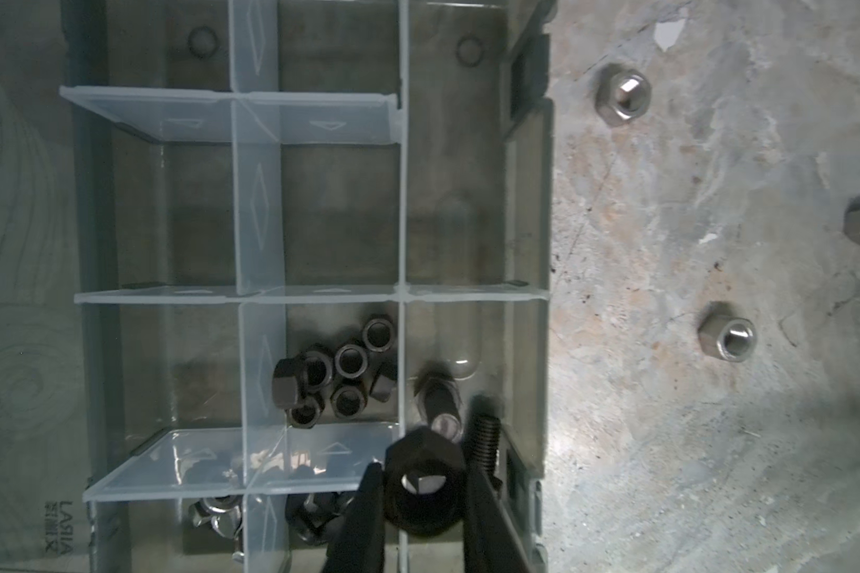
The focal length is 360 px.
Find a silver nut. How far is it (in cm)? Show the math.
Location: (726, 333)
Opposite edges: (723, 359), (731, 317)
Span in the image = sqrt((731 - 723)^2 + (359 - 317)^2) = 43 px
True span: about 2.3 cm
Distance from the camera = focal length * true span / span in the image = 360 * 2.3 / 43 = 19.3 cm
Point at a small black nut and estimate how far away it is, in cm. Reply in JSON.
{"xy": [288, 375], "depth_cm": 16.5}
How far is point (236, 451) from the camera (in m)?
0.174
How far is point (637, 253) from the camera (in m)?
0.207
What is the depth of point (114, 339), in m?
0.161
